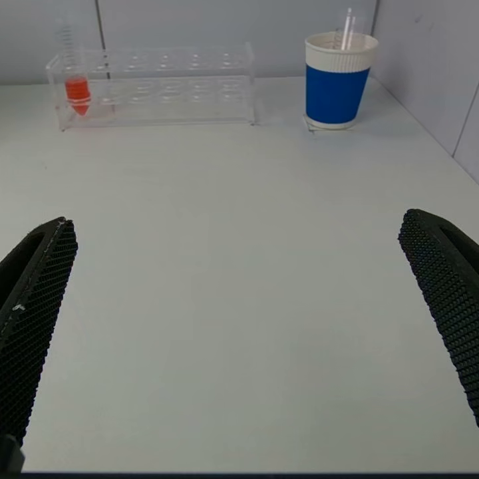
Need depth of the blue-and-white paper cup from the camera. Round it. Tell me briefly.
Roughly 18 in.
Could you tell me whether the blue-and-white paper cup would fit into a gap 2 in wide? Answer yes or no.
no
